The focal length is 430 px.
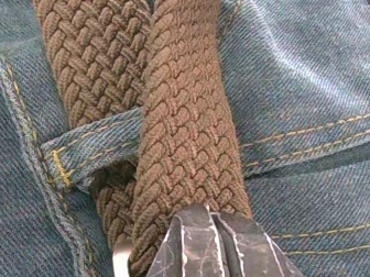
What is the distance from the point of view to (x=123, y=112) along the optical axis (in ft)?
0.346

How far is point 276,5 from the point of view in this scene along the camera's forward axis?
0.522ft

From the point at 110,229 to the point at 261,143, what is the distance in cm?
4.8

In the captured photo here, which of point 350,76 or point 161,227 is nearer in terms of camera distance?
point 161,227

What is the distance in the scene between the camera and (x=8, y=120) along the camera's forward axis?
0.368ft

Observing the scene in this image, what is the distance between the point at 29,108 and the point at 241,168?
0.057 m

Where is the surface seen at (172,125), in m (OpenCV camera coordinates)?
(-0.003, -0.003, 0.100)

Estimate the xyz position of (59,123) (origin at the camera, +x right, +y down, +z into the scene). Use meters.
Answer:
(-0.032, -0.004, 0.109)

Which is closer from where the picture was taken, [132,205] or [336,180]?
[132,205]

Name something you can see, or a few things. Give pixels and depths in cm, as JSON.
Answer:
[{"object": "braided belt", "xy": [189, 119], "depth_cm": 10.1}]

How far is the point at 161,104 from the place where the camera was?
10.1cm

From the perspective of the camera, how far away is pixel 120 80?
0.360 ft

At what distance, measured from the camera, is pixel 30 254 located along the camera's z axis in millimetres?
97

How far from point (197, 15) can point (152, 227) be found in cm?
5.5

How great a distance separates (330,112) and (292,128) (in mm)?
16

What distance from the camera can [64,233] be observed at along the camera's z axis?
0.321 feet

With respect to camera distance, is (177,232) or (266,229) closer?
(177,232)

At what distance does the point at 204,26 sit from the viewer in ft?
0.372
